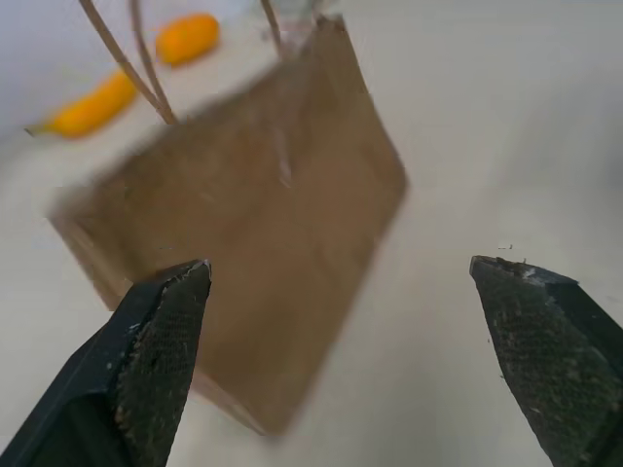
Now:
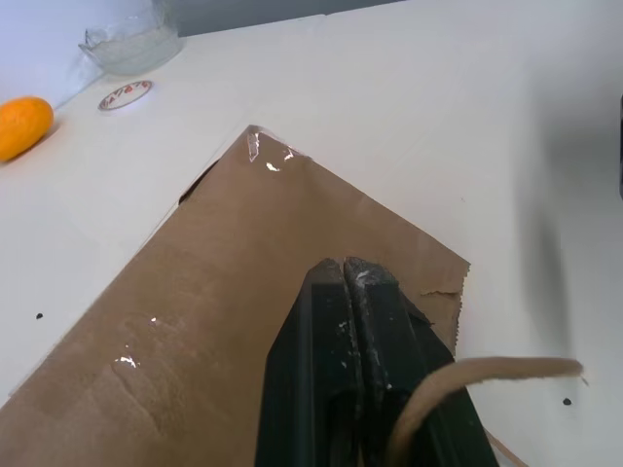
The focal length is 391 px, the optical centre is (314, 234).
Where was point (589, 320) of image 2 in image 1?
out of view
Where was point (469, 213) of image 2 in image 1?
out of view
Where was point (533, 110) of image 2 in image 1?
out of view
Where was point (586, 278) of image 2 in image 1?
out of view
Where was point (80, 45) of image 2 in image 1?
out of view
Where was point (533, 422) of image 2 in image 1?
out of view
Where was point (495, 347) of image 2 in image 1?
out of view
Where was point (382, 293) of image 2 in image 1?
on the gripper
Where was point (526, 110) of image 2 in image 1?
out of view
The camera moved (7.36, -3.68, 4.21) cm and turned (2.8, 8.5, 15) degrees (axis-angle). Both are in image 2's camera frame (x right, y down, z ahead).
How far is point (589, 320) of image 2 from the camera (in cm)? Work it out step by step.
Same point in image 1: out of view, so can't triangulate
Estimated depth ~ 18.4 cm
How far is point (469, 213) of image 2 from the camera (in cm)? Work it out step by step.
Same point in image 1: out of view, so can't triangulate
Estimated depth ~ 24.8 cm
